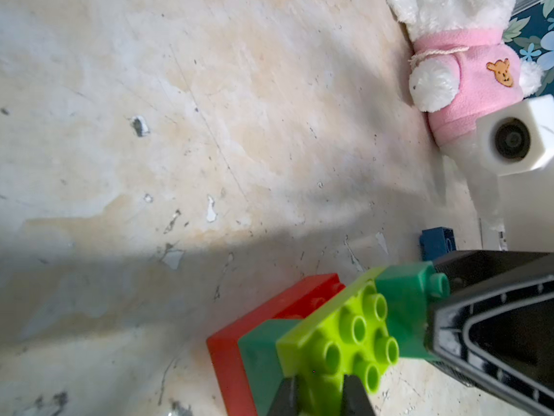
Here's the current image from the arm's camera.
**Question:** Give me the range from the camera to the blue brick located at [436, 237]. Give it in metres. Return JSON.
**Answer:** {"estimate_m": 0.256}

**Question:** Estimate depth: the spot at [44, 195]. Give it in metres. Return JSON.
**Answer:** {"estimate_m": 0.100}

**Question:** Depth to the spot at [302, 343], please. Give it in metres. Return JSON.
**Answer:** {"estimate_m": 0.091}

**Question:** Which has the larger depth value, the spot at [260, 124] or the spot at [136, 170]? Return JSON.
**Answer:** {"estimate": "spot at [260, 124]"}

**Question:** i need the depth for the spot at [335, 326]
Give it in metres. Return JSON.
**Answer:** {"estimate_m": 0.099}

